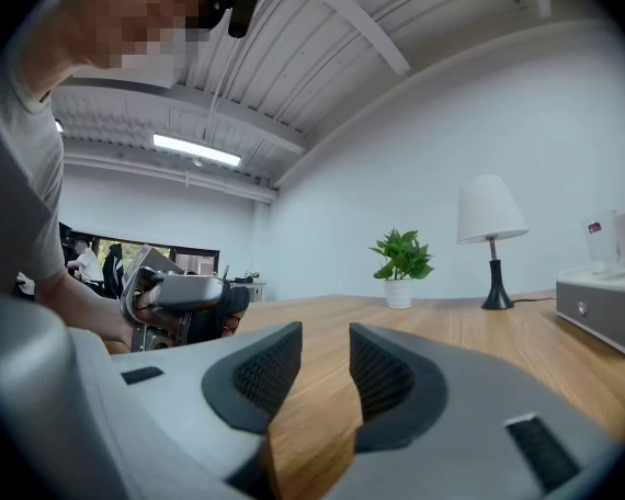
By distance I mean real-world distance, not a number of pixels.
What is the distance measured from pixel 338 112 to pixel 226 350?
247.4 cm

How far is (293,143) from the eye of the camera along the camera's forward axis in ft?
7.117

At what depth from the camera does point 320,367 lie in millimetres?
198

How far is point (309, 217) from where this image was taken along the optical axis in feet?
7.267

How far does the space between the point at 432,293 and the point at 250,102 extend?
2.909 meters

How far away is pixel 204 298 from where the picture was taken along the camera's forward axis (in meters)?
0.129

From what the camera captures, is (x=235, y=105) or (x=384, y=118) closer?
(x=384, y=118)

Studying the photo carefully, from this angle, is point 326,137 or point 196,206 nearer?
point 326,137

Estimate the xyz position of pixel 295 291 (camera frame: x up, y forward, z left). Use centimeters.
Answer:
(-59.6, 236.2, 24.8)

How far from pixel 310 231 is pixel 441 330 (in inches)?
77.70

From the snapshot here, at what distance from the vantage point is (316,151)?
2.190 metres

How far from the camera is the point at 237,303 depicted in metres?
0.162

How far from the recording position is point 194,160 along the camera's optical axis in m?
2.079

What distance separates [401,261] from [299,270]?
1.882m

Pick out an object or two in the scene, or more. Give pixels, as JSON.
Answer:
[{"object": "box", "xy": [611, 306]}]

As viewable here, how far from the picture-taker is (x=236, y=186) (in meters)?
2.860

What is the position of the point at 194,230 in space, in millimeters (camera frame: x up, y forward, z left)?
(362, 2954, 2386)

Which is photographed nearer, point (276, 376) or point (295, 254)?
point (276, 376)
